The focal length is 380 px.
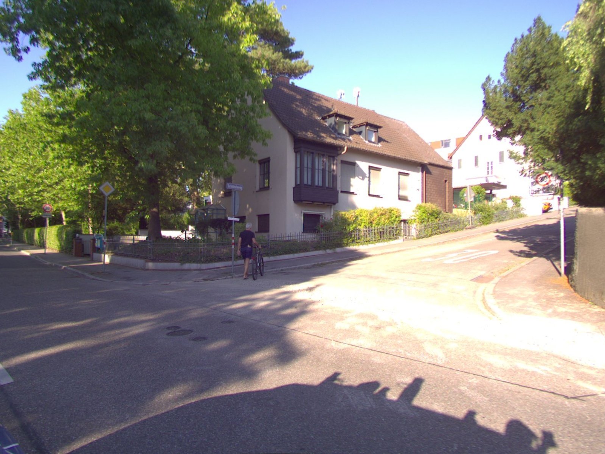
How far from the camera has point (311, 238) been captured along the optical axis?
21486 millimetres

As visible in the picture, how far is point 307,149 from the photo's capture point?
20532mm

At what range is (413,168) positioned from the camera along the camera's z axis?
27825mm

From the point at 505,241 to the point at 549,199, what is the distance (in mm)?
24817

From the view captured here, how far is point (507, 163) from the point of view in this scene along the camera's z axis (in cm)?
4344

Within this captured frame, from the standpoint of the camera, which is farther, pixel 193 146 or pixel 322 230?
pixel 322 230

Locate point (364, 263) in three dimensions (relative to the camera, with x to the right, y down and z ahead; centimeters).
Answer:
(235, 133, 1459)

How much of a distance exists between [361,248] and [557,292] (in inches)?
469

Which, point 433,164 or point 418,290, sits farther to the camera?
point 433,164

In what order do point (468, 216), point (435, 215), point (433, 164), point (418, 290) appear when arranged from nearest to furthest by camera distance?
1. point (418, 290)
2. point (435, 215)
3. point (468, 216)
4. point (433, 164)

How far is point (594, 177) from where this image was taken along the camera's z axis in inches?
339

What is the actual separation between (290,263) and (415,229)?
1061 cm

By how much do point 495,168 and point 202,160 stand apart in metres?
39.2

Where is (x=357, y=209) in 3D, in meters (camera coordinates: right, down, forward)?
(2.92, -0.91, 20.48)

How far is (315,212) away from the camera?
21477 mm

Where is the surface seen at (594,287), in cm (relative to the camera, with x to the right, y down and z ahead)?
(543, 109, 740)

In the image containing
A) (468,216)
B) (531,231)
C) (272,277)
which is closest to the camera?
(272,277)

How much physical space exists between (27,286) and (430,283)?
1108 centimetres

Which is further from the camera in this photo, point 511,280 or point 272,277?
point 272,277

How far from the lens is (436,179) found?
29.8 metres

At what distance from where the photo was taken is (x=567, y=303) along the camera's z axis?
730 centimetres

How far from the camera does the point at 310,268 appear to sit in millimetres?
14480

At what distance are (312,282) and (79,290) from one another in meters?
6.20
